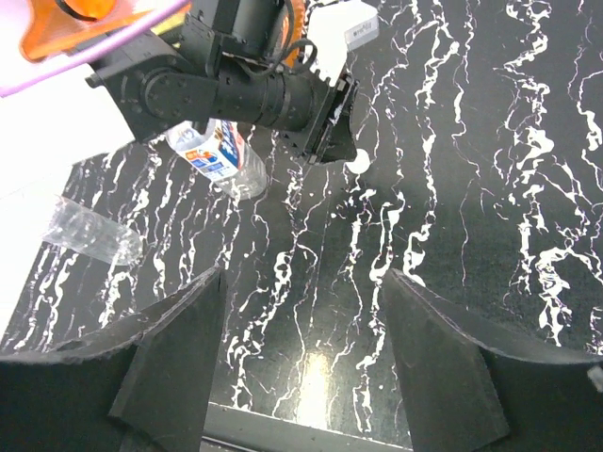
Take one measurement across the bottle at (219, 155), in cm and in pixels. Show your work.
True span ≈ 7.0 cm
Edge pixels: (204, 174), (238, 133)
Span in the image = sqrt((238 - 204)^2 + (174 - 133)^2) = 53 px
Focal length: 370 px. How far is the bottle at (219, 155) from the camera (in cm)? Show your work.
Depth = focal length * true span / span in the image = 370 * 7.0 / 53 = 48.9 cm
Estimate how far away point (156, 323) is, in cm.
9.1
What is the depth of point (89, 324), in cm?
59.1
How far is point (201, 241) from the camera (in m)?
0.566
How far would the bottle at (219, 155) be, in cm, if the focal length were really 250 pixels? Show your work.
Depth = focal length * true span / span in the image = 250 * 7.0 / 53 = 33.0 cm
